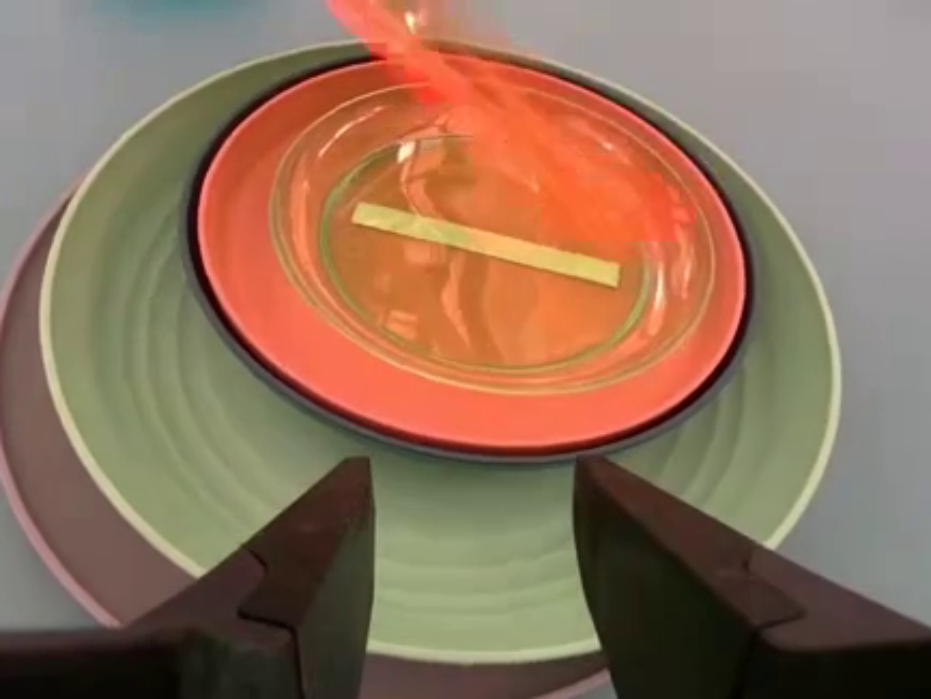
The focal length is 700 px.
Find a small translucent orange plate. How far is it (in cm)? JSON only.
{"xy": [487, 336], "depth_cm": 23.7}
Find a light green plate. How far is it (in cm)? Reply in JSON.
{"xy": [201, 450], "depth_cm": 21.0}
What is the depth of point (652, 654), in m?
0.08
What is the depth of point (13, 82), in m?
0.32
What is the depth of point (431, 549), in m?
0.20
